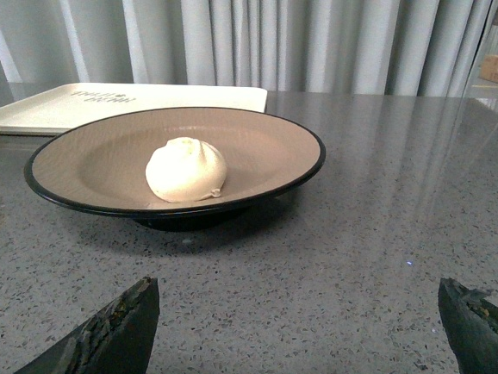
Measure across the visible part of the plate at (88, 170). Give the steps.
Real size ≈ 19.6 cm
Edge pixels: (25, 168), (319, 168)
Apparent size = 319 - 25 = 294 px
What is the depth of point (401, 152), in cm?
40.6
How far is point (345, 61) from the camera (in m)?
0.691
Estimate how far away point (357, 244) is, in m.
0.243
